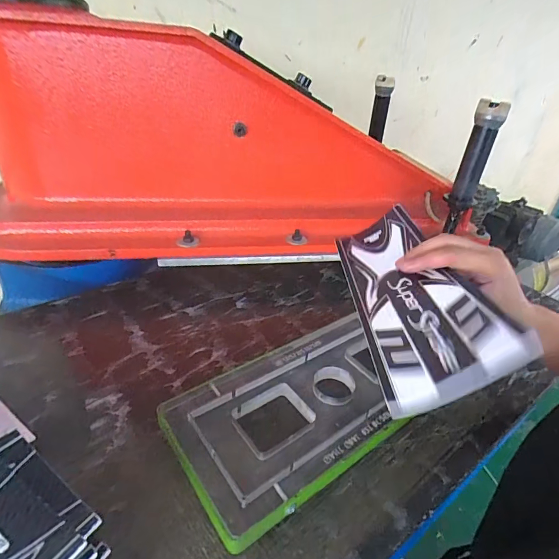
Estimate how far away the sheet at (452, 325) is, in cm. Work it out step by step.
Opposite edges: (394, 205), (480, 389)
Physical span ~ 17.4 cm
Span in the image = sqrt((480 - 394)**2 + (389 - 205)**2) = 203 px
Focal length ~ 380 px
Depth = focal length * physical span / span in the image = 380 * 17.4 / 203 = 32.6 cm
